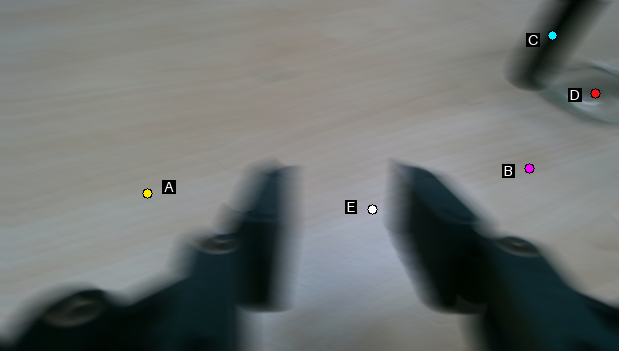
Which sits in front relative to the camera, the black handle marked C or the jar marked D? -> The black handle
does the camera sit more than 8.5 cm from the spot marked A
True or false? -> True
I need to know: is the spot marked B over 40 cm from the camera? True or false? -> False
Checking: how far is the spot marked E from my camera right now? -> 15.7 cm
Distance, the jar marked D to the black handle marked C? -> 7.5 cm
